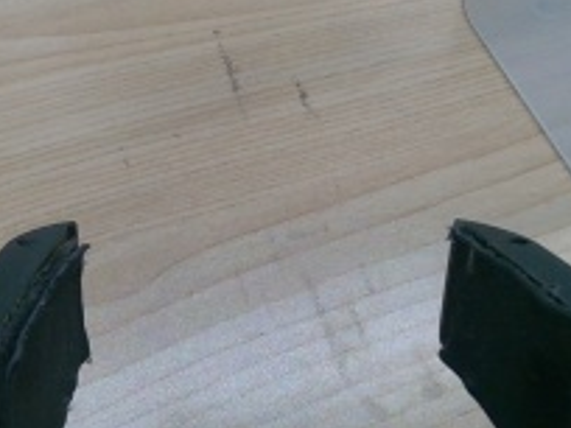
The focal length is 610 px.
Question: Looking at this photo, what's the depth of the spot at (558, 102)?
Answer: ~0.200 m.

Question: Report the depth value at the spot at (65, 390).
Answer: ~0.088 m.

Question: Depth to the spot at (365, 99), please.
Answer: ~0.210 m.

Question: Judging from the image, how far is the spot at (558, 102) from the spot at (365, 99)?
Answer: ~0.058 m.

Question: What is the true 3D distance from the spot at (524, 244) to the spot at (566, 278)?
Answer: ~0.012 m.

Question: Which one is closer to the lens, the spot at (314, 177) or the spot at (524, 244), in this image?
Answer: The spot at (524, 244).

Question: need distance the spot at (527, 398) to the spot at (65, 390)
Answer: ~0.066 m.

